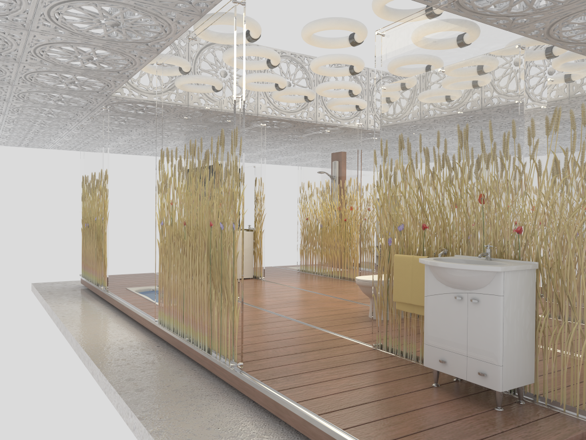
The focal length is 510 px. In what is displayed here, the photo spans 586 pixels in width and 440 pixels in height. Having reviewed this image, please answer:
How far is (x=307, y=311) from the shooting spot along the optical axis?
5.77 m

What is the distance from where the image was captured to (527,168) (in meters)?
3.01

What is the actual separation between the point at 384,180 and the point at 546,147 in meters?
1.37

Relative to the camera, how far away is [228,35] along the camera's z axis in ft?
11.8

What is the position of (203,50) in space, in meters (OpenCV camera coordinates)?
(-0.71, -1.34, 4.01)

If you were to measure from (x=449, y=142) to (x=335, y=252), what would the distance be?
540cm

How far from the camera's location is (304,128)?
1000 cm

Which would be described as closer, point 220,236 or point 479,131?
point 479,131

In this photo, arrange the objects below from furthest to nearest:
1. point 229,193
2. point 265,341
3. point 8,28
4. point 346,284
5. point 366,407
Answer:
point 346,284 > point 8,28 > point 265,341 > point 229,193 > point 366,407

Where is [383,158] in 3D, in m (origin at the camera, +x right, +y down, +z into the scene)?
(0.73, -0.49, 4.07)

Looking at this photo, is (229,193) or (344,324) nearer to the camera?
(229,193)

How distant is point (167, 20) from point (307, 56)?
516 cm

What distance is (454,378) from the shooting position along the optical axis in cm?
340

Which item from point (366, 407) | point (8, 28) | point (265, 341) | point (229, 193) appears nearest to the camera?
point (366, 407)

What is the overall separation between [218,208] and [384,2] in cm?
243

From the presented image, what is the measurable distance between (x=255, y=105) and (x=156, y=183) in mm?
4095

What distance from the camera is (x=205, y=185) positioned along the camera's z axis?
3.96 m

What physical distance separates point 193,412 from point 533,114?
2.77m

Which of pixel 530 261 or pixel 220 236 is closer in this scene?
pixel 530 261

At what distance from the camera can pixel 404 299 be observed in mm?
3707

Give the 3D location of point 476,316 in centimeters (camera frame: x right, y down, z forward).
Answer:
(106, 56, 295)

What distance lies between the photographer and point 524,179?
3.03m

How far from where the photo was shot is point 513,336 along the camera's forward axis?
286 cm
